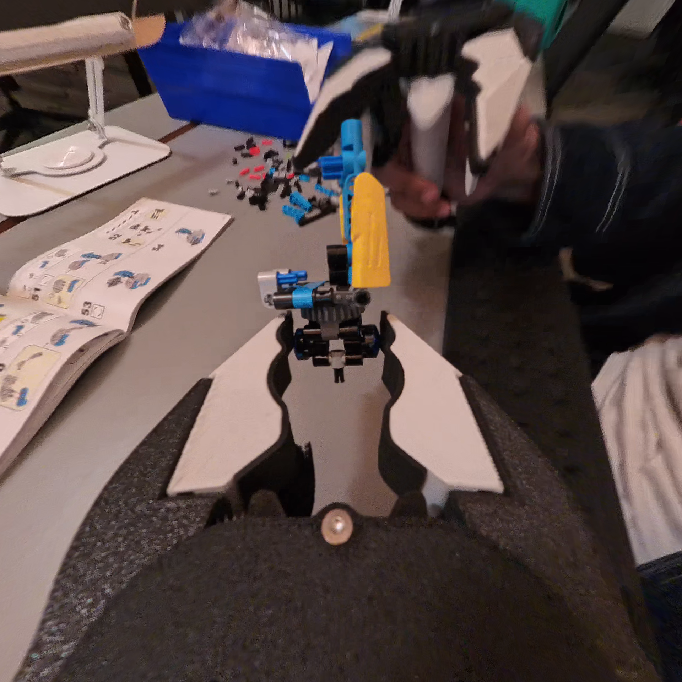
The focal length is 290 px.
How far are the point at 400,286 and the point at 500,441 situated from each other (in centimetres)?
23.1

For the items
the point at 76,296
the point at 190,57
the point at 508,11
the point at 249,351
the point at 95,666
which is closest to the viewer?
the point at 95,666

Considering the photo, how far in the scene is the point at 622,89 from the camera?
9.626 ft

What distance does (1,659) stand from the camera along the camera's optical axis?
136mm

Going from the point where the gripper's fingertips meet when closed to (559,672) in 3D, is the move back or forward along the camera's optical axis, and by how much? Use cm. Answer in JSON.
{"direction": "back", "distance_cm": 11.5}

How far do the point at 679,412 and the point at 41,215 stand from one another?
0.64m

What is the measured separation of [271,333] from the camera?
112 mm

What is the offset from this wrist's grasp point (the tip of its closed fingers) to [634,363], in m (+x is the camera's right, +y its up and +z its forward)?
(0.266, -0.035, 0.107)

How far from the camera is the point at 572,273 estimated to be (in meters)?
0.31

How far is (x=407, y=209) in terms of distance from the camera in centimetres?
22.4

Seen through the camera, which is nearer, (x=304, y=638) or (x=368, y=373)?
(x=304, y=638)

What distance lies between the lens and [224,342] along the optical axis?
9.52 inches

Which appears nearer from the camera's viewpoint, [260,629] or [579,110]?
[260,629]

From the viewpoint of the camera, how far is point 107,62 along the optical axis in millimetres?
2705

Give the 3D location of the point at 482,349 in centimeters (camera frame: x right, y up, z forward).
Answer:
(10.9, -0.7, 21.9)

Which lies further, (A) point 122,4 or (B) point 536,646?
(A) point 122,4

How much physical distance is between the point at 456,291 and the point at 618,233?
153mm

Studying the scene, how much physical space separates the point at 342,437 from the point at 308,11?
2.91m

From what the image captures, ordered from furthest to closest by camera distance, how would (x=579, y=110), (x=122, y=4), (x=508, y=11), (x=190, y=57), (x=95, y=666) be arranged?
(x=579, y=110), (x=190, y=57), (x=122, y=4), (x=508, y=11), (x=95, y=666)

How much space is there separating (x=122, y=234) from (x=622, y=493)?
0.52 m

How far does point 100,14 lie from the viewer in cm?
30.1

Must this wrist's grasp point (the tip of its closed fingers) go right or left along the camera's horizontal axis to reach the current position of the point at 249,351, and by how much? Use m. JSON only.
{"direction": "left", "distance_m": 0.033}

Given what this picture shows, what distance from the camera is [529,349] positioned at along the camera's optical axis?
21.6 centimetres

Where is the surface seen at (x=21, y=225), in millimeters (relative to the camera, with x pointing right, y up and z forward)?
(-359, 130, 321)

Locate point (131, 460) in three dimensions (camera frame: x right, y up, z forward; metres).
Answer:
(-0.049, -0.028, 0.067)

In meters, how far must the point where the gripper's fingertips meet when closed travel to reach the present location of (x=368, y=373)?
0.09

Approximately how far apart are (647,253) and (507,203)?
13.4 centimetres
